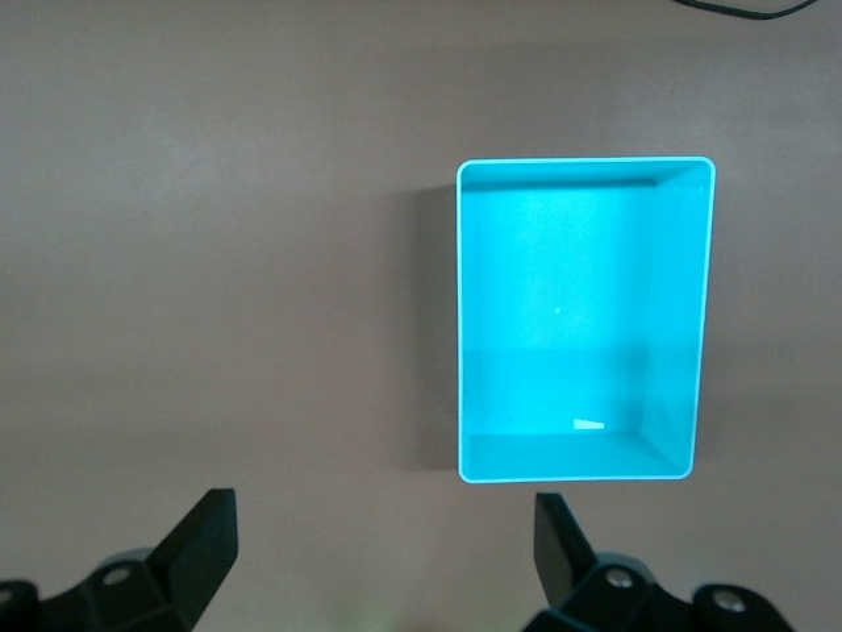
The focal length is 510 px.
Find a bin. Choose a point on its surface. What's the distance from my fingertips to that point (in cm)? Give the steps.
Where the fingertips would meet: pixel (390, 503), depth ≈ 16.4 cm
Bin: pixel (586, 456), depth ≈ 55.4 cm
Forward = object depth - fingertip depth = 55.4 - 16.4 = 39.0 cm
Right of the fingertips ≈ 18.7 cm
Down from the fingertips ≈ 9.1 cm
Straight-line distance = √(forward² + right² + down²) = √(39.0² + 18.7² + 9.1²) = 44.2 cm
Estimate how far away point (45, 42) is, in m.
0.548
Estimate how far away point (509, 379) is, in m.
0.598
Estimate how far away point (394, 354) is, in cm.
59.5
